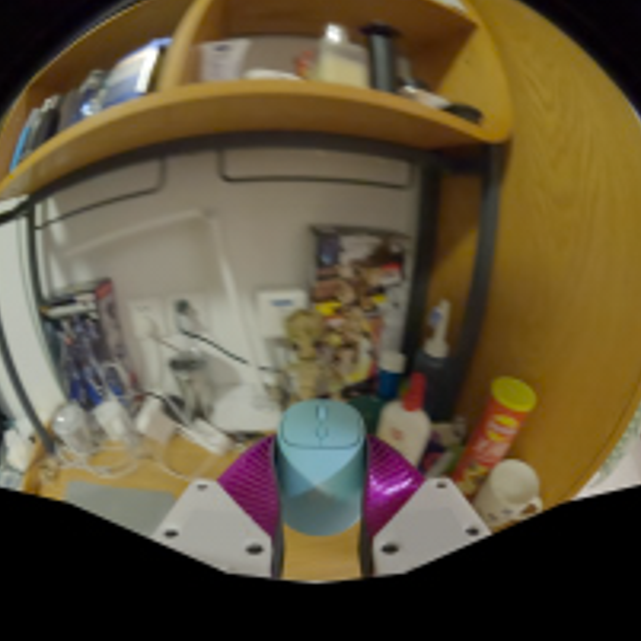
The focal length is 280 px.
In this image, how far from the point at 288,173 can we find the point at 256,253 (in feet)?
0.544

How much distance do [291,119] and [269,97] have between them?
0.082m

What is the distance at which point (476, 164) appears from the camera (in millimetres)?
364

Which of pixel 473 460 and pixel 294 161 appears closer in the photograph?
pixel 473 460

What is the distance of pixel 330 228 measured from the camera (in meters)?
0.505

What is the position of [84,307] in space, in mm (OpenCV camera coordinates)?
(-449, -30, 385)

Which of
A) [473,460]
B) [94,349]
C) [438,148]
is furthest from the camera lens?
[94,349]

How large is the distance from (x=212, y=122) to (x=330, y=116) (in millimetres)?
143

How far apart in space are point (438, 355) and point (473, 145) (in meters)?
0.397

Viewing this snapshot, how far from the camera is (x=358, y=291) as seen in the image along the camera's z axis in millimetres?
519

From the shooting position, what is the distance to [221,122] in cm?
26.0

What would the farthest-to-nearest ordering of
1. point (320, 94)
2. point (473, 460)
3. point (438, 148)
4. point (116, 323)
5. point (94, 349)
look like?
point (116, 323)
point (94, 349)
point (438, 148)
point (473, 460)
point (320, 94)

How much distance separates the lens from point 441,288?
546mm

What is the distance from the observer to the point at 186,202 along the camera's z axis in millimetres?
444

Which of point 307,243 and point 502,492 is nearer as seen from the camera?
point 502,492

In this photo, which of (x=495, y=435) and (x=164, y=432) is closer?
(x=495, y=435)

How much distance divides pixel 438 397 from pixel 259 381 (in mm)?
352

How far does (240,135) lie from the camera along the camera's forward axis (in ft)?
1.009

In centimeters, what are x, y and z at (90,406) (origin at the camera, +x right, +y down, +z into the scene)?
(-54.1, 19.7, 46.0)

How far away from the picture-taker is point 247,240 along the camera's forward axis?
505 millimetres

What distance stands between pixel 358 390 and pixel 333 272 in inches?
11.06

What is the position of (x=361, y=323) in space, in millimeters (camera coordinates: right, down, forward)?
(82, 6, 548)

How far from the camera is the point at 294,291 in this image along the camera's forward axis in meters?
0.517
